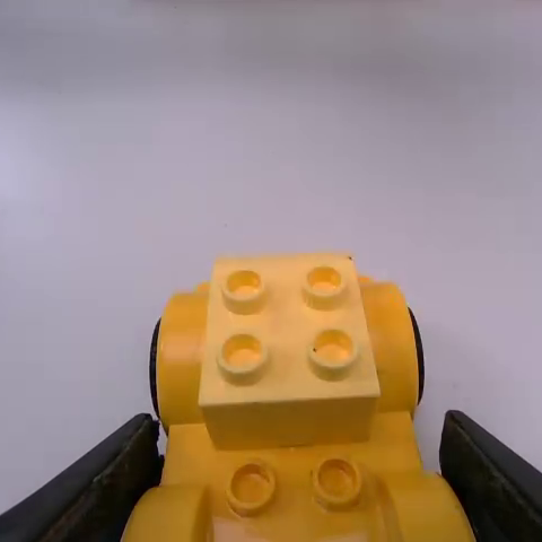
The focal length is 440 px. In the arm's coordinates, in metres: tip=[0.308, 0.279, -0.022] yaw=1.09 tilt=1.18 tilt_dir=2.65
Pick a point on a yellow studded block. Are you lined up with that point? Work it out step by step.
Yellow studded block: at (290, 375)
Where the gripper would land if it went straight down: (301, 438)
Error right in the image ≈ -0.002 m
Error up in the image ≈ 0.001 m
Image right, in the arm's axes = (cos(yaw), sin(yaw)) = (cos(1.09), sin(1.09)) = (0.462, 0.887)
Image up, in the arm's axes = (-sin(yaw), cos(yaw)) = (-0.887, 0.462)
Move = error right * image right + error up * image up = -0.002 * (0.462, 0.887) + 0.001 * (-0.887, 0.462) = (-0.002, -0.001) m
Target = tip + move = (0.308, 0.279) + (-0.002, -0.001) = (0.306, 0.278) m
Distance to move = sqrt((-0.002)^2 + (-0.001)^2) = 0.002 m
Lined up (within 0.02 m)? 0.002 < 0.02, so yes
